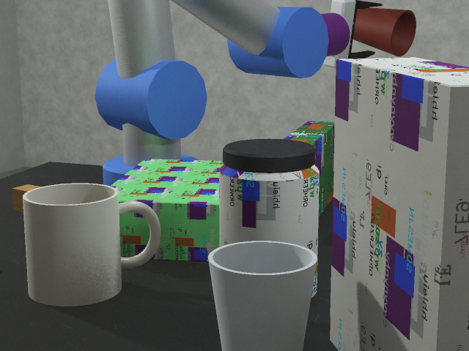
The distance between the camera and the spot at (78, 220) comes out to sixty-eight centimetres.
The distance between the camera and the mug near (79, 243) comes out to sixty-eight centimetres.
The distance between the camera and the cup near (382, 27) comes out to one hundred thirty-seven centimetres.
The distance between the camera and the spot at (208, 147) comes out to three hundred seventy centimetres.
